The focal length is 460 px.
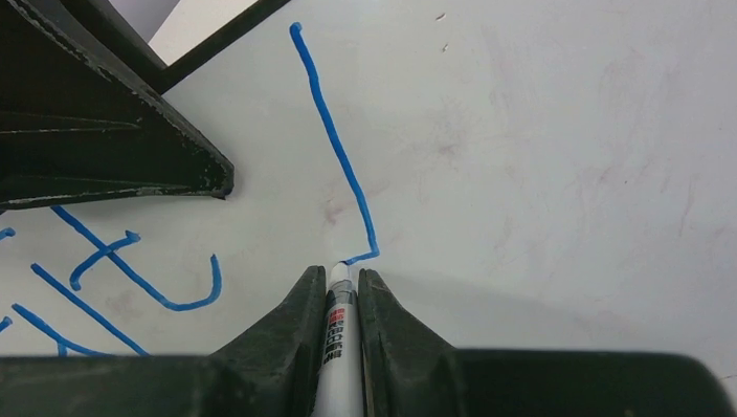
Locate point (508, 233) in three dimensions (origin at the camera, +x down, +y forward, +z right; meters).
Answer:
(0.010, 0.186, 0.056)

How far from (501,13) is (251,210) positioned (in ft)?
0.372

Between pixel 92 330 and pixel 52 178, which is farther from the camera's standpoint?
pixel 92 330

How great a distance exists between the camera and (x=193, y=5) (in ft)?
2.113

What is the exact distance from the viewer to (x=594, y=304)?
0.660 ft

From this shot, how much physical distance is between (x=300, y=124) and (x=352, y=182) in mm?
29

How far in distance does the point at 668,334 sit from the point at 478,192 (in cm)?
12.0

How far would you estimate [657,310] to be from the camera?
0.207 m

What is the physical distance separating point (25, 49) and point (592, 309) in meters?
0.228

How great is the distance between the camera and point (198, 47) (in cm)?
15.3

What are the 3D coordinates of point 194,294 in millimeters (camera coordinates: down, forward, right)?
(34, 177, -69)

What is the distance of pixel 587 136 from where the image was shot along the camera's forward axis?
0.581 feet

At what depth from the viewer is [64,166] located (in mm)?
142

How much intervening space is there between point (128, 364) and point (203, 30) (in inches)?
25.95

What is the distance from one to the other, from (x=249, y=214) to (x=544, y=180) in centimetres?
11.5

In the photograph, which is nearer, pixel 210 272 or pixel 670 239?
pixel 210 272

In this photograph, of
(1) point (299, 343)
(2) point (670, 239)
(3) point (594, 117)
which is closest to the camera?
(1) point (299, 343)

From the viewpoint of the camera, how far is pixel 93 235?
165 mm

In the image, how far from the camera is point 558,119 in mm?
173

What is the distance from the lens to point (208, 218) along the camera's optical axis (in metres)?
0.170

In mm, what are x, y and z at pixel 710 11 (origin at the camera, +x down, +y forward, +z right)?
(-70, 167, 122)

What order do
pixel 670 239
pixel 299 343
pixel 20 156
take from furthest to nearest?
pixel 670 239 > pixel 20 156 > pixel 299 343

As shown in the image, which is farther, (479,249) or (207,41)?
(479,249)
